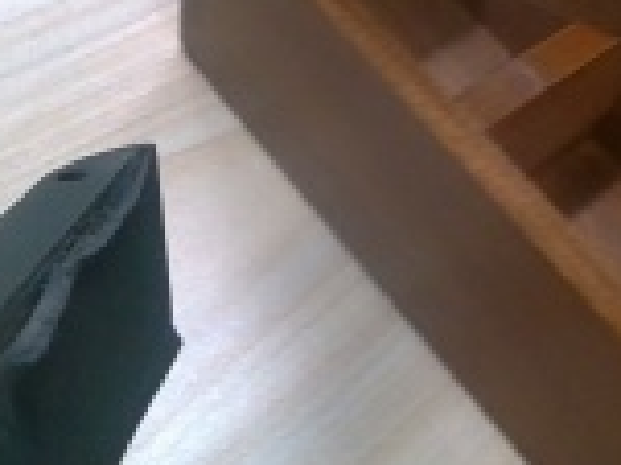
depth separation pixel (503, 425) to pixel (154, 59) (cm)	2.9
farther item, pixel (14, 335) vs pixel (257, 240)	pixel (257, 240)
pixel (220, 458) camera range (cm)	15.9
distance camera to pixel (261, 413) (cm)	16.3
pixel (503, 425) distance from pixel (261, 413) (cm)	4.4
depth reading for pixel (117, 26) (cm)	19.7
